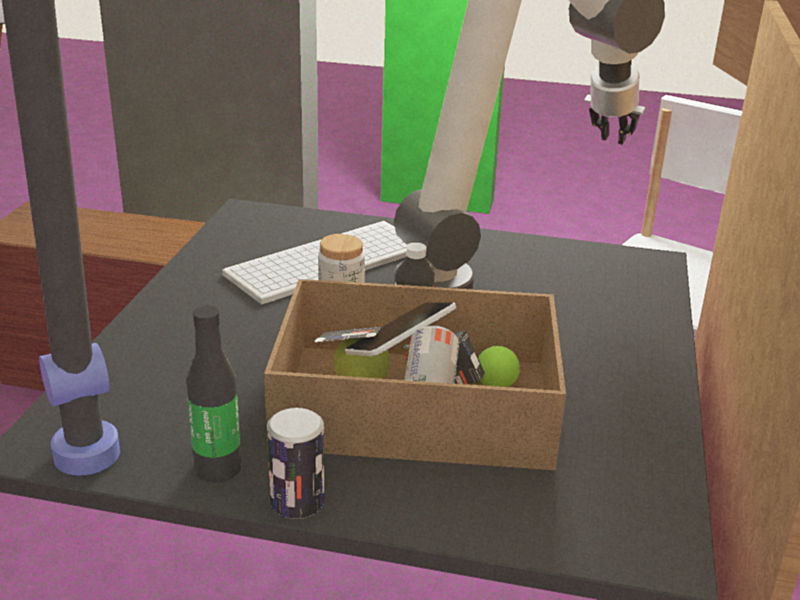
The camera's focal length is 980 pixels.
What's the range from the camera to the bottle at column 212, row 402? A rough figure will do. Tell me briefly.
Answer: Maybe 1.2 meters.
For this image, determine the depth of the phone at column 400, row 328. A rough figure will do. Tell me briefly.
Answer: I'd estimate 1.4 meters.
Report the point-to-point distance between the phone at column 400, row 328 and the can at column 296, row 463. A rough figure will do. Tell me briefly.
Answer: The distance is about 0.3 meters.
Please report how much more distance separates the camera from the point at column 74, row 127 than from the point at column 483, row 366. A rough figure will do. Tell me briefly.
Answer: It's 3.3 meters farther away.
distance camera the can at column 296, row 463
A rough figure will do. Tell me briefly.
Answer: It's about 1.1 meters away.
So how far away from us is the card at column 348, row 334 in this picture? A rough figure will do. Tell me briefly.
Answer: 1.4 meters.
